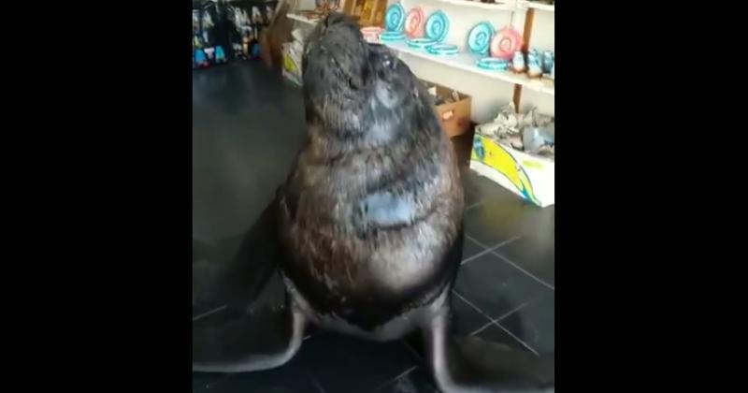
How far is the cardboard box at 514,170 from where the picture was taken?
15.0ft, roughly.
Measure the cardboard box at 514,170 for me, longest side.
Around 1.5ft long.
